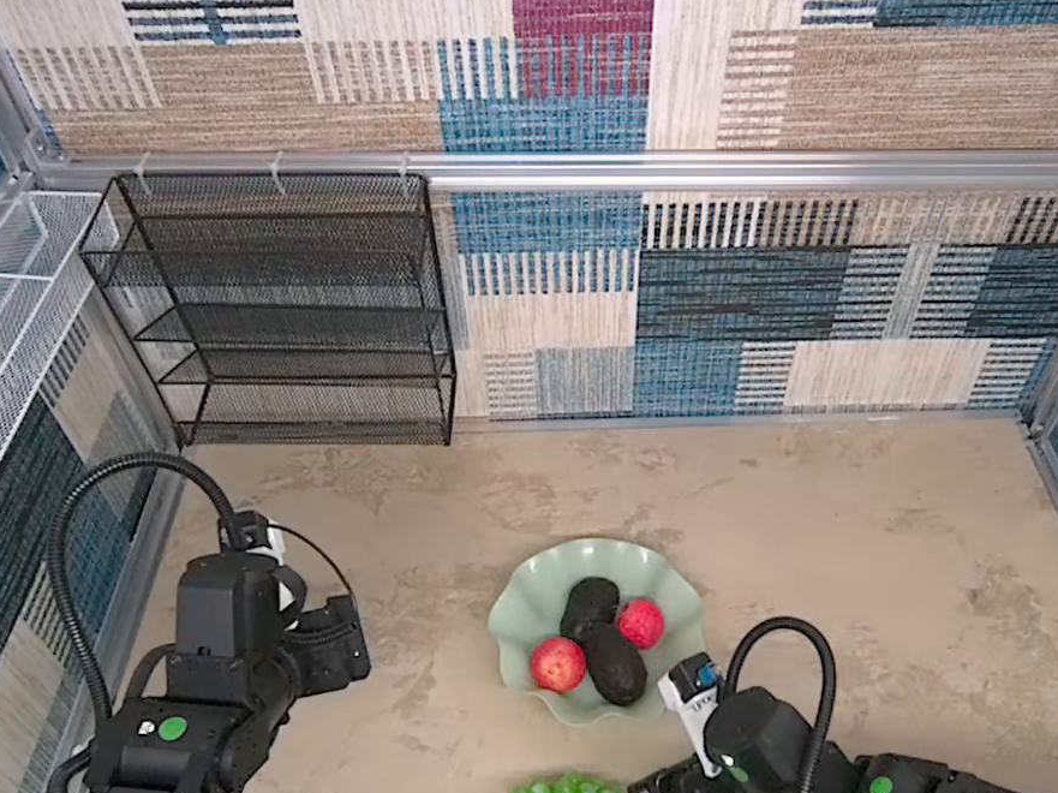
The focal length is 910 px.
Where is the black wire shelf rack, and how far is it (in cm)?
(308, 305), 112.3 cm
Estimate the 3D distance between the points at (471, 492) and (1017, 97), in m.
0.75
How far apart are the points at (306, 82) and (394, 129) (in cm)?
9.4
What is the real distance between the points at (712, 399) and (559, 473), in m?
0.24
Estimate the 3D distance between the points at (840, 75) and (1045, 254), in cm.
36.7
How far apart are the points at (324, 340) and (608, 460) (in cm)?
39.5
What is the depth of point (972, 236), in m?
1.07
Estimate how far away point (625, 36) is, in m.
0.88
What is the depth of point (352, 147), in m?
0.96
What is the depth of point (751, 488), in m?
1.18
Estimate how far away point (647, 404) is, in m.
1.25
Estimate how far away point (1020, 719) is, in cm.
95.5
